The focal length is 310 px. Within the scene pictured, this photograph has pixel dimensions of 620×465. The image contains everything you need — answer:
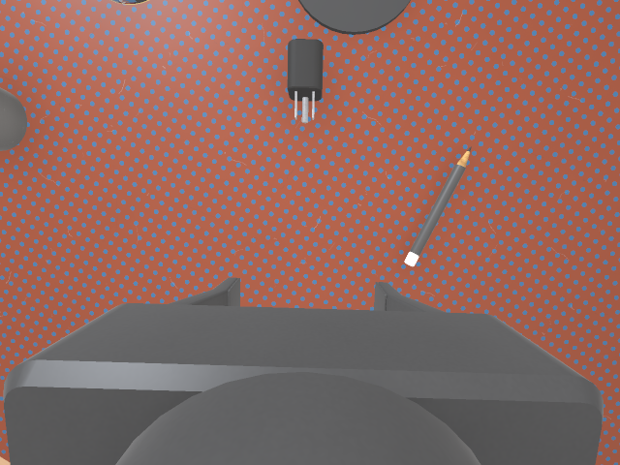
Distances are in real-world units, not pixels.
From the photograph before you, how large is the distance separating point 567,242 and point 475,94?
143 mm

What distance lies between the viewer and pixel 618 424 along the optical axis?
270 millimetres

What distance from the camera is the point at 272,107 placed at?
0.248 meters

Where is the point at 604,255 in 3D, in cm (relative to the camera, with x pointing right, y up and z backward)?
(24.3, -1.9, -25.5)

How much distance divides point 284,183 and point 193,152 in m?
0.079

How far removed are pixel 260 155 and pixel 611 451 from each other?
0.400 m

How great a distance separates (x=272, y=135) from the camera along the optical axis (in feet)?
0.822

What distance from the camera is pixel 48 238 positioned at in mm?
263

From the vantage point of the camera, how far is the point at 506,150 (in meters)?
0.248

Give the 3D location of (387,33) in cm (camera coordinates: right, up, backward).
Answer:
(6.0, 15.5, -24.1)

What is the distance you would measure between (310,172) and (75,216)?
0.202 meters

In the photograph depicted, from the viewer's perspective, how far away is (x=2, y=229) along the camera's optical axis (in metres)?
0.263

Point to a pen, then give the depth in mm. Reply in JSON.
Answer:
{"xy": [437, 209], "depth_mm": 246}

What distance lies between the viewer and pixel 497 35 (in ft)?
0.786

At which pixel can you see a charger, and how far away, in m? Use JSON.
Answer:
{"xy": [305, 74], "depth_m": 0.216}

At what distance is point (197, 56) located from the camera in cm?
24.6
